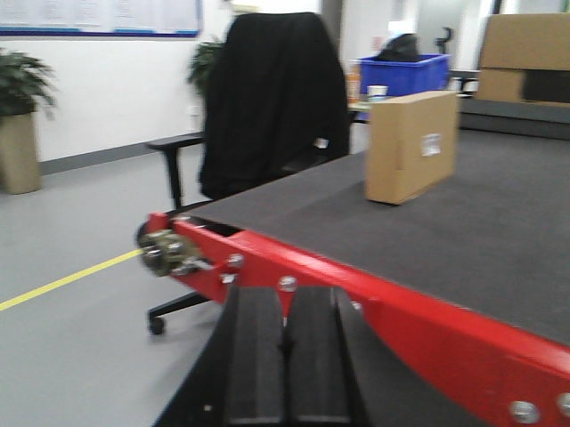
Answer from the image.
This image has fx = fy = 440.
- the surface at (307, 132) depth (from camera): 1.55 meters
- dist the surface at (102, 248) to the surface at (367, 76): 1.63 meters
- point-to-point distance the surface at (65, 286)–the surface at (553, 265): 1.95 meters
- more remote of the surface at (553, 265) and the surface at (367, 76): the surface at (367, 76)
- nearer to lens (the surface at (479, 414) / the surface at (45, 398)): the surface at (479, 414)
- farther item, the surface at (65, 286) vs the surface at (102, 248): the surface at (102, 248)
